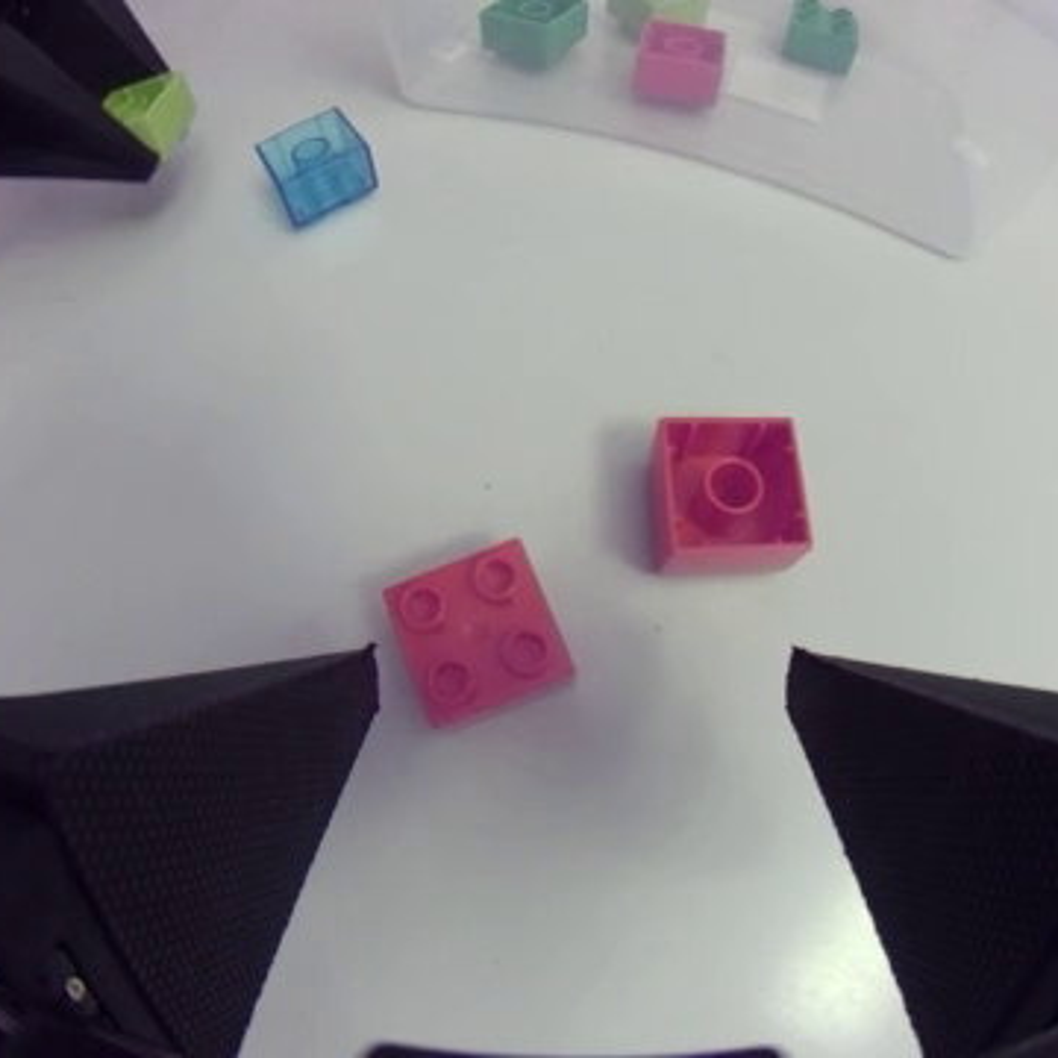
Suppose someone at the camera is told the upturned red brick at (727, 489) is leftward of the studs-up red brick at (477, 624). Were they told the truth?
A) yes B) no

B

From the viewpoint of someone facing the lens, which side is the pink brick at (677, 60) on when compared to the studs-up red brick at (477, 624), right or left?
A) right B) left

B

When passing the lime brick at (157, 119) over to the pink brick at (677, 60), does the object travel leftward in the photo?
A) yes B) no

B

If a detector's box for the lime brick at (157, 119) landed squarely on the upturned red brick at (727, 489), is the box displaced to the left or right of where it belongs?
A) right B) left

A

